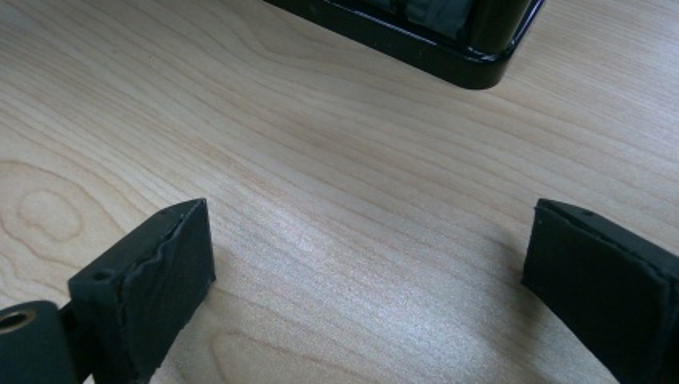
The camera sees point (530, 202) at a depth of 107 mm.
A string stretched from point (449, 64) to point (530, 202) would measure 56 mm.
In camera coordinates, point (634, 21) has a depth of 147 mm.
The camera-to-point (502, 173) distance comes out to 112 mm.
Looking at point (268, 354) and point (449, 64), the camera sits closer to point (268, 354).
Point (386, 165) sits 114 mm from the camera.
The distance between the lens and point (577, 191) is 109 mm.
